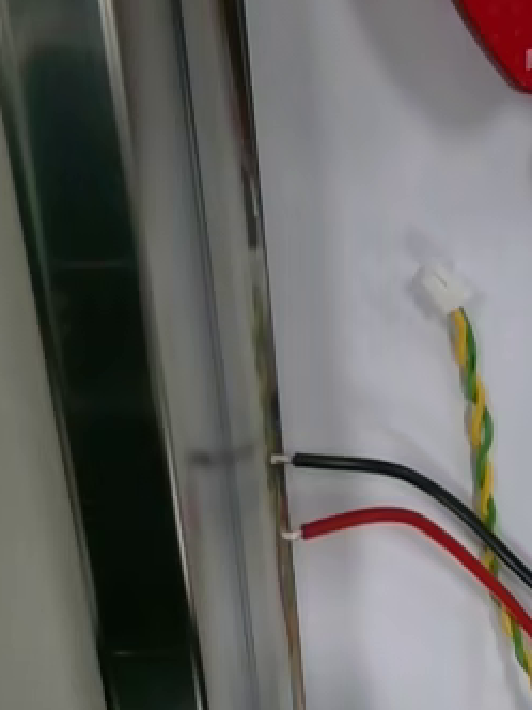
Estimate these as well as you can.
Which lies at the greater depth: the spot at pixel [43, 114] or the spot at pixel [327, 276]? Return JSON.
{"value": "spot at pixel [327, 276]"}
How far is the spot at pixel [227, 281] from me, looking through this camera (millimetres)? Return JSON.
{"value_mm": 99}
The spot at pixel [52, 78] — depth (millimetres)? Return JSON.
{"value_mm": 72}
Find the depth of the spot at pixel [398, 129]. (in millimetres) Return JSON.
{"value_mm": 105}
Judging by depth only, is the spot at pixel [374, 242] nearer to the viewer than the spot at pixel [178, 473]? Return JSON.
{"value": false}
